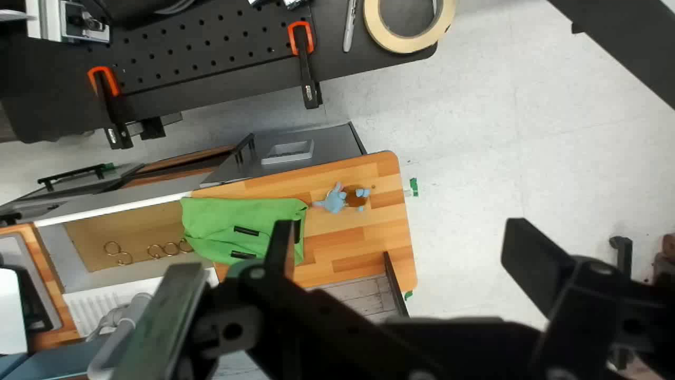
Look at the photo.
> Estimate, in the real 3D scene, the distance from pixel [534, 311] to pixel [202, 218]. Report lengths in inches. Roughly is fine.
Around 54 in, point to point.
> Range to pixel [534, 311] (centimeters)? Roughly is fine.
It's about 153 cm away.
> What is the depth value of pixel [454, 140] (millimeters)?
Somewhere near 1279 mm.
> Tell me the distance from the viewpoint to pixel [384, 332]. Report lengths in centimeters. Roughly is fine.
Approximately 8 cm.
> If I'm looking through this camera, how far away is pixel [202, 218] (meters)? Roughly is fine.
The depth is 0.72 m.
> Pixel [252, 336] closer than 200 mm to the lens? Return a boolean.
true
